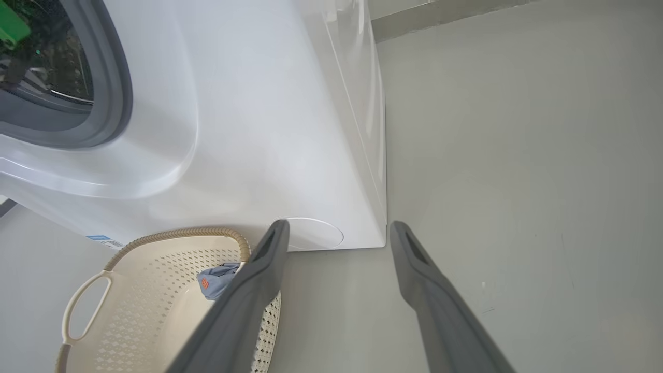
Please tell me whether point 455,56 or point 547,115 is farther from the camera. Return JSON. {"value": "point 455,56"}
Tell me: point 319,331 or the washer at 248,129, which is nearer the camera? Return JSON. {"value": "washer at 248,129"}
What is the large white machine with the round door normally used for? Washing clothes
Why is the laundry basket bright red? The basket is not bright red; it is cream or beige.
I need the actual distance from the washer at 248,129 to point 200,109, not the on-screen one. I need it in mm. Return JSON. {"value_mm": 40}
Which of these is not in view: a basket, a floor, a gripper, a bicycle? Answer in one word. Bicycle
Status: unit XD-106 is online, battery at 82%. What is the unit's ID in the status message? The unit's ID is XD-106.
